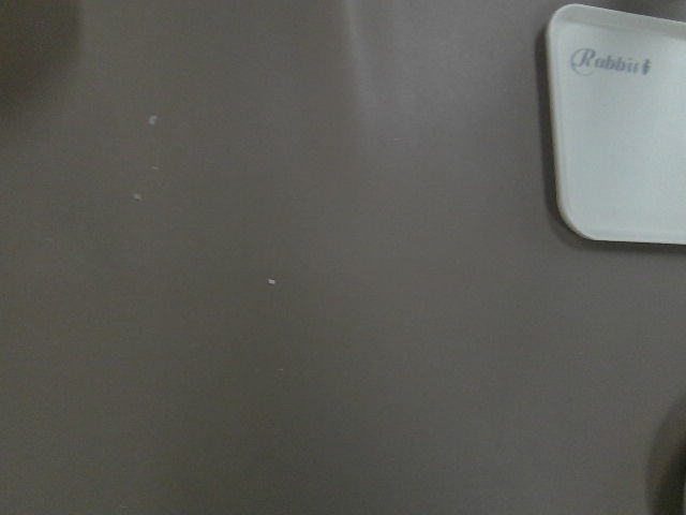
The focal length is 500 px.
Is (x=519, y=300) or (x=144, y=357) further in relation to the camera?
(x=519, y=300)

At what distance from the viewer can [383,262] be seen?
399 millimetres

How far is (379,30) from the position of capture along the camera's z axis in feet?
1.389

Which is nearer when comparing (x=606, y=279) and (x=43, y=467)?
(x=43, y=467)

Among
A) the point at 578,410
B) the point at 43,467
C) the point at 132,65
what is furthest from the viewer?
the point at 578,410

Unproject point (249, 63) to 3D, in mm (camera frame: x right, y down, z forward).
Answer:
(-75, -156, 397)

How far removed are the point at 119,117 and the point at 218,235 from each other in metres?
0.114

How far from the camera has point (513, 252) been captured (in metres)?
0.423

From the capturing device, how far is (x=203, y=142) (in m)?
0.382

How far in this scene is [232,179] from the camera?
38.3 centimetres

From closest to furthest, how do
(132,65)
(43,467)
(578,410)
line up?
(43,467)
(132,65)
(578,410)

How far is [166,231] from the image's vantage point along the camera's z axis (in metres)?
0.369

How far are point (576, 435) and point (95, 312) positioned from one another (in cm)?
38.8

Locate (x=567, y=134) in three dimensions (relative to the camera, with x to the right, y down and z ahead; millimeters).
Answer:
(200, -112, 445)

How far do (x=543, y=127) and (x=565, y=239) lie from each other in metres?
0.102

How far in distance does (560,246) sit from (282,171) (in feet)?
0.806

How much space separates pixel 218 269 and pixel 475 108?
257 millimetres

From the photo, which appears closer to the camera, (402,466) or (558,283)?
(402,466)

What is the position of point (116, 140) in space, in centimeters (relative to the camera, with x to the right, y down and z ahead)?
(-16.8, -8.9, 36.9)

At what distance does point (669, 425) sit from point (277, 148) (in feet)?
1.345

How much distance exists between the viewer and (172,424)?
0.353 m

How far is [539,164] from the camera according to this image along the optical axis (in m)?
0.438

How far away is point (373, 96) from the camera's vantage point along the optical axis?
415mm
